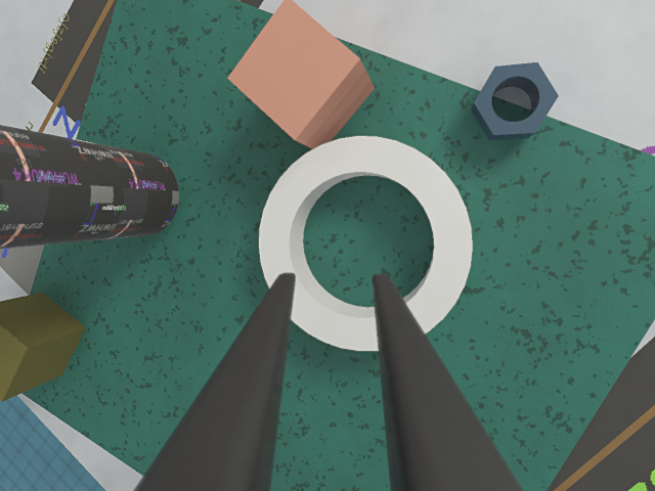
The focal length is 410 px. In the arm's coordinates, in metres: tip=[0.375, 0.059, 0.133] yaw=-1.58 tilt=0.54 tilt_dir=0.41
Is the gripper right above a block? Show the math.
Block: pixel (302, 77)
Where the gripper would land: (379, 246)
Offset right in the picture ≈ -0.031 m
Offset up in the picture ≈ 0.082 m
Picture right, in the arm's axes = (cos(yaw), sin(yaw)) = (cos(-1.58), sin(-1.58)) = (-0.009, -1.000)
Picture up, in the arm's axes = (-sin(yaw), cos(yaw)) = (1.000, -0.009)
Move = offset right × picture right + offset up × picture up = -0.031 × (-0.009, -1.000) + 0.082 × (1.000, -0.009) = (0.082, 0.030) m
New position = tip + move = (0.375, 0.059) + (0.082, 0.030) = (0.457, 0.089) m
Length of the move = √(0.082² + 0.030²) = 0.087 m
Lined up (within 0.02 m)? 0.087 ≥ 0.02, so no
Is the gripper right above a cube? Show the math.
Cube: pixel (34, 343)
Where the gripper would land: (379, 246)
Offset right in the picture ≈ -0.208 m
Offset up in the picture ≈ -0.065 m
Picture right, in the arm's axes = (cos(yaw), sin(yaw)) = (cos(-1.58), sin(-1.58)) = (-0.009, -1.000)
Picture up, in the arm's axes = (-sin(yaw), cos(yaw)) = (1.000, -0.009)
Move = offset right × picture right + offset up × picture up = -0.208 × (-0.009, -1.000) + (-0.065) × (1.000, -0.009) = (-0.063, 0.209) m
New position = tip + move = (0.375, 0.059) + (-0.063, 0.209) = (0.312, 0.268) m
Length of the move = √((-0.063)² + 0.209²) = 0.218 m
Lined up (within 0.02 m)? 0.218 ≥ 0.02, so no
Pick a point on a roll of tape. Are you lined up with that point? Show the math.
Roll of tape: pixel (310, 187)
Where the gripper would land: (379, 246)
Offset right in the picture ≈ -0.033 m
Offset up in the picture ≈ 0.033 m
Picture right, in the arm's axes = (cos(yaw), sin(yaw)) = (cos(-1.58), sin(-1.58)) = (-0.009, -1.000)
Picture up, in the arm's axes = (-sin(yaw), cos(yaw)) = (1.000, -0.009)
Move = offset right × picture right + offset up × picture up = -0.033 × (-0.009, -1.000) + 0.033 × (1.000, -0.009) = (0.033, 0.033) m
New position = tip + move = (0.375, 0.059) + (0.033, 0.033) = (0.408, 0.092) m
Length of the move = √(0.033² + 0.033²) = 0.047 m
Lined up (within 0.02 m)? 0.047 ≥ 0.02, so no
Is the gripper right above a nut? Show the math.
Nut: pixel (520, 80)
Where the gripper would land: (379, 246)
Offset right in the picture ≈ 0.068 m
Offset up in the picture ≈ 0.084 m
Picture right, in the arm's axes = (cos(yaw), sin(yaw)) = (cos(-1.58), sin(-1.58)) = (-0.009, -1.000)
Picture up, in the arm's axes = (-sin(yaw), cos(yaw)) = (1.000, -0.009)
Move = offset right × picture right + offset up × picture up = 0.068 × (-0.009, -1.000) + 0.084 × (1.000, -0.009) = (0.083, -0.069) m
New position = tip + move = (0.375, 0.059) + (0.083, -0.069) = (0.458, -0.010) m
Length of the move = √(0.083² + (-0.069)²) = 0.108 m
Lined up (within 0.02 m)? 0.108 ≥ 0.02, so no
